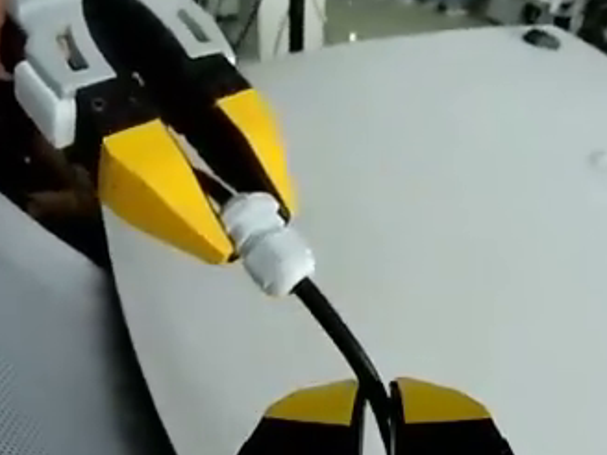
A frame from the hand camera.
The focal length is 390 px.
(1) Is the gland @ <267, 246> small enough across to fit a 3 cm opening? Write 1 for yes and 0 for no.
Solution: 1
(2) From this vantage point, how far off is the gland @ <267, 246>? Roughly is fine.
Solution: 11 cm.
